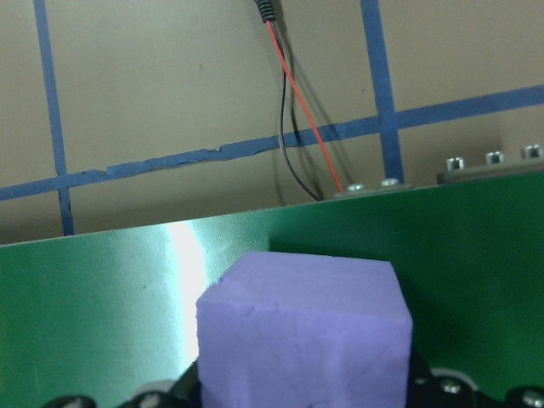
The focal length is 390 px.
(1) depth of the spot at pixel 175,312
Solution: 19.6 cm
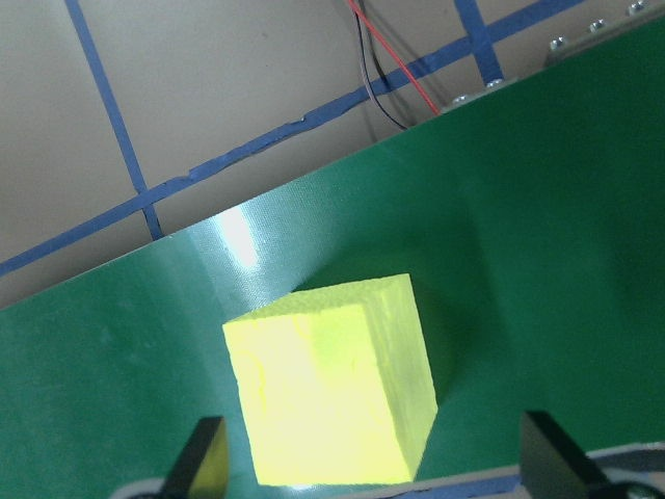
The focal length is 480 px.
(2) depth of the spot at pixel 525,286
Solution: 19.4 cm
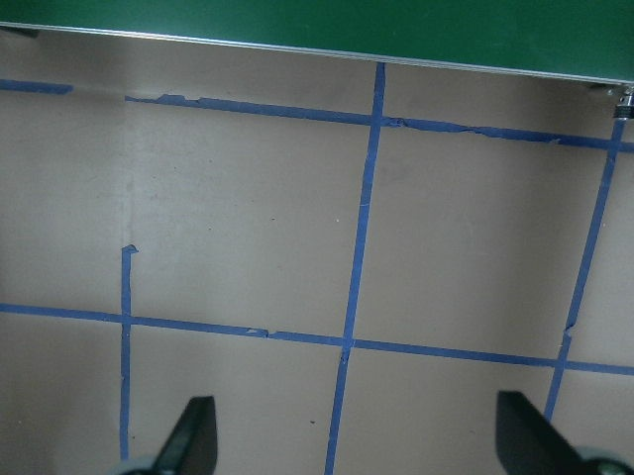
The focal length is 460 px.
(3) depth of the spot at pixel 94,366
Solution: 52.3 cm
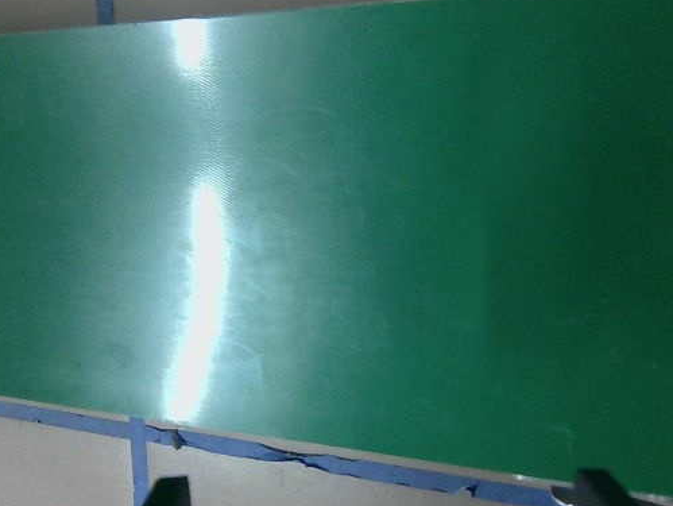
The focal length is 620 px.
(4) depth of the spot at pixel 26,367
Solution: 26.3 cm
